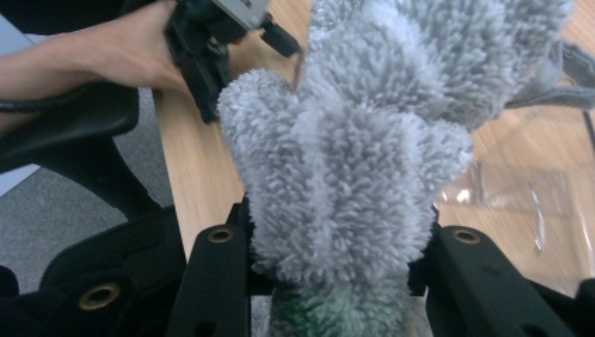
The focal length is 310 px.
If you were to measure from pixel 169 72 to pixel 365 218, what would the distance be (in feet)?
0.84

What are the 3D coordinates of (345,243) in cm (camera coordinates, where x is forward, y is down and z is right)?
(6.9, 1.7, 1.1)

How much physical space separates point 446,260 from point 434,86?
0.04m

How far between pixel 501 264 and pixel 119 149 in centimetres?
118.3

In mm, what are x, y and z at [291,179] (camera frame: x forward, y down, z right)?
(69, 2, -1)

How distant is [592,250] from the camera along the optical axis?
0.26 meters

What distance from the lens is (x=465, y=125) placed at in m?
0.07

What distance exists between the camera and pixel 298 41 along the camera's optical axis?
36.8 cm

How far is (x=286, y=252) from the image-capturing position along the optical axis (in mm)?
73

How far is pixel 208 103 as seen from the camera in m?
0.27

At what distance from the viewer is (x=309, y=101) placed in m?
0.07

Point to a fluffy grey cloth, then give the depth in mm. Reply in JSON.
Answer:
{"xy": [351, 141], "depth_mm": 65}

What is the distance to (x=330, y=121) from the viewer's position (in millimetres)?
65

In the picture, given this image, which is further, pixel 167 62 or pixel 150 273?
pixel 150 273

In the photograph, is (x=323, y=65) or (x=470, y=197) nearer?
(x=323, y=65)

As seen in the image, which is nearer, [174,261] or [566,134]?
[566,134]

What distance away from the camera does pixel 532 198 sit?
27.4 centimetres
